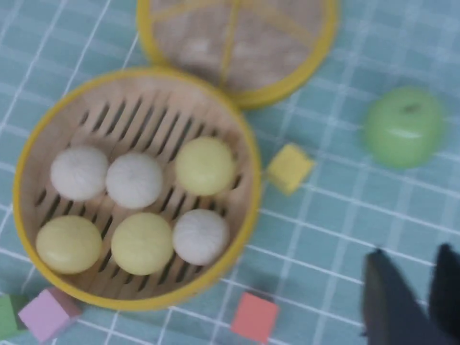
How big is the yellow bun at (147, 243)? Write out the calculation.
Real size ≈ 5.5 cm
Endpoints: (111, 247), (172, 241)
Size in pixels = √((172 - 111)² + (247 - 241)²) = 61 px
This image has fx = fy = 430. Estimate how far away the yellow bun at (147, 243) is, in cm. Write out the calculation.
Depth = focal length × real size / size in pixels = 430 × 5.5 / 61 = 38.8 cm
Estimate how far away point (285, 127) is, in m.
0.50
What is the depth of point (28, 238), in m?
0.40
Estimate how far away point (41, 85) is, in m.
0.53
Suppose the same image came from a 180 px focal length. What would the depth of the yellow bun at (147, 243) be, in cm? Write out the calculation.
Depth = focal length × real size / size in pixels = 180 × 5.5 / 61 = 16.2 cm
